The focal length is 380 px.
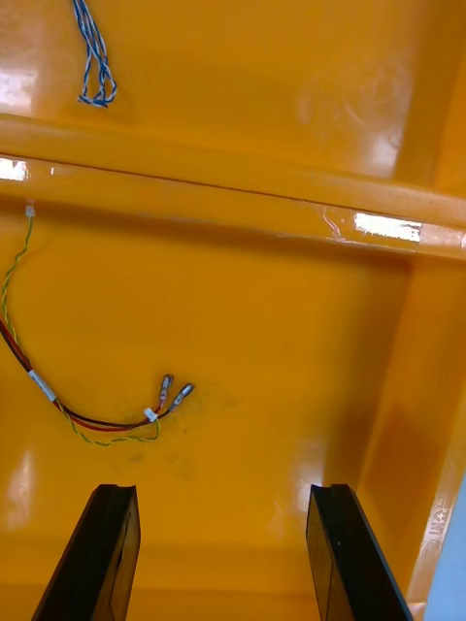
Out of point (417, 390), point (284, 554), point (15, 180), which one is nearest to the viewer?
point (15, 180)

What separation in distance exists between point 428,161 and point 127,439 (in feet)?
0.857

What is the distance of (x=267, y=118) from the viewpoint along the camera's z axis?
220mm

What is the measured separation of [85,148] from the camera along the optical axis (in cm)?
15.7

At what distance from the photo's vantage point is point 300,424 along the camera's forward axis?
26.4 centimetres

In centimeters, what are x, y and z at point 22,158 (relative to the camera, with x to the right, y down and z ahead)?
(-8.3, -6.2, 15.5)

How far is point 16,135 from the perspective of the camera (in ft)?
0.504

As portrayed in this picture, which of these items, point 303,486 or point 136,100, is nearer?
point 136,100

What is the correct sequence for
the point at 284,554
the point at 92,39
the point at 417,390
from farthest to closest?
the point at 284,554, the point at 417,390, the point at 92,39

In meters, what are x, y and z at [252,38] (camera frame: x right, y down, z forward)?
(0.016, -0.151, 0.210)

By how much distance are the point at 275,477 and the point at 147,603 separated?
0.132 m

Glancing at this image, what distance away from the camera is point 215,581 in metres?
0.286

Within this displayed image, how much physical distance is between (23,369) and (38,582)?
0.164 meters

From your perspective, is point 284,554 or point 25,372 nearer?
point 25,372

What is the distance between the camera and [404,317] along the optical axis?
25.1cm

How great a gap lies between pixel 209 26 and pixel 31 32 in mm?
94

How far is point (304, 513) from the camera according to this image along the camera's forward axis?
11.00 inches

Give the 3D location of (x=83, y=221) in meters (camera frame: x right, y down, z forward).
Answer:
(-0.083, -0.052, 0.223)

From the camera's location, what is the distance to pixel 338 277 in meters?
0.244

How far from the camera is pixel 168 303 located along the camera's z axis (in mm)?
238

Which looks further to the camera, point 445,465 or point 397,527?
point 397,527

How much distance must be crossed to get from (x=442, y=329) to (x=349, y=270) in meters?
0.064

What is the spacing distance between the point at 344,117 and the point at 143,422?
8.90 inches
